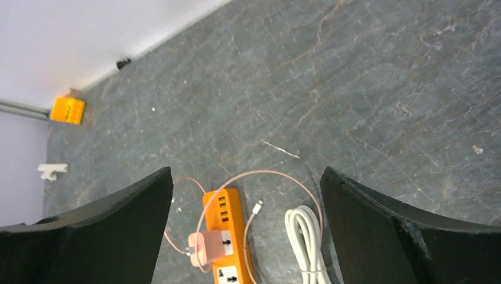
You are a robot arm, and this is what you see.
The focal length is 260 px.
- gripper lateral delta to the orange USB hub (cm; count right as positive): -3.7
